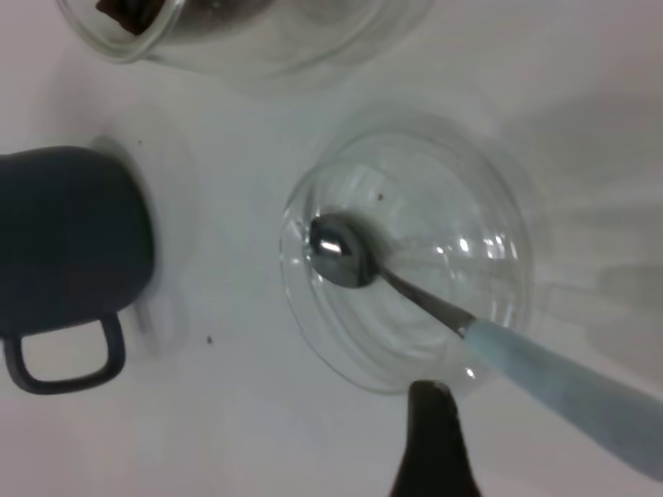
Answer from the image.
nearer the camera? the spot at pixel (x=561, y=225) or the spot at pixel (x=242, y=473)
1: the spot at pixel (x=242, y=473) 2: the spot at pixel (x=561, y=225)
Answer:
2
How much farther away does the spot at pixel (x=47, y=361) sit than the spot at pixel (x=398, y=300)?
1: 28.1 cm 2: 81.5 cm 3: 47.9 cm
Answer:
1
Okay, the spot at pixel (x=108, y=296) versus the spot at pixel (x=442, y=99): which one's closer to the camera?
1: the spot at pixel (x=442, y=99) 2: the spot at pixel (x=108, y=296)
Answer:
1
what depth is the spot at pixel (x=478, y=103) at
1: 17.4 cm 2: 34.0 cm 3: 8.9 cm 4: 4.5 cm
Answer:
1
